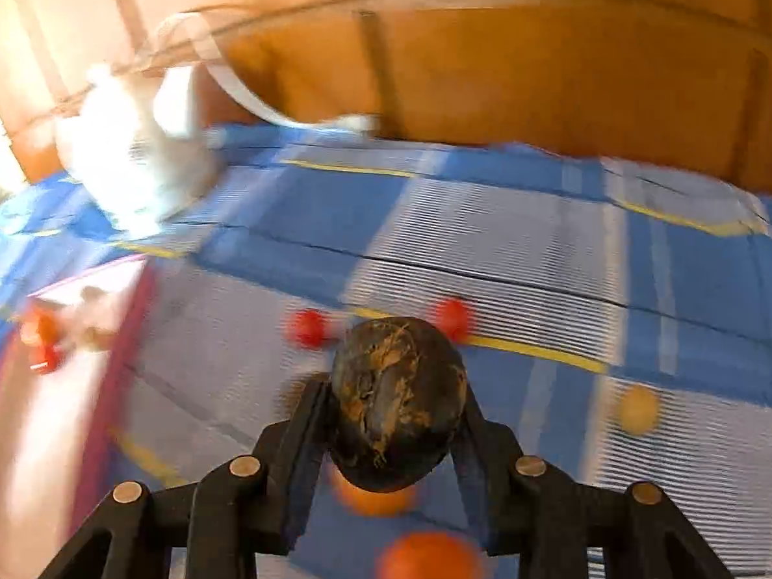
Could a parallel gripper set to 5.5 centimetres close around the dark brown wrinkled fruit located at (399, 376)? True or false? true
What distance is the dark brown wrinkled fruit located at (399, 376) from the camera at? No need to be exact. approx. 9 centimetres
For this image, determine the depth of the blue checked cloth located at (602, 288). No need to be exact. approx. 24 centimetres
